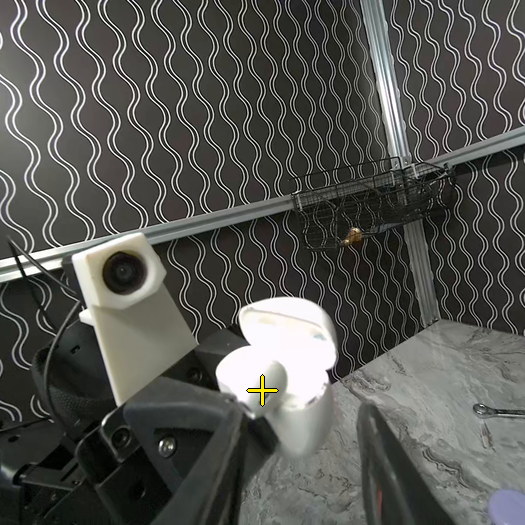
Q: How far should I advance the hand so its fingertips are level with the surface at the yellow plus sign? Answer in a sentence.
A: For the fingertips to be even with the surface at the yellow plus sign, the arm must advance 0.5 centimetres.
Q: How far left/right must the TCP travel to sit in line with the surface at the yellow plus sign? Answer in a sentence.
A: The lateral move that lines the hand up with the surface at the yellow plus sign is 1.2 centimetres to the left.
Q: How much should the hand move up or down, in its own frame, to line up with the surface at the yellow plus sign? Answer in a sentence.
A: In the tool frame, the up-or-down offset from the tool line to the surface at the yellow plus sign is 0.8 centimetres up.
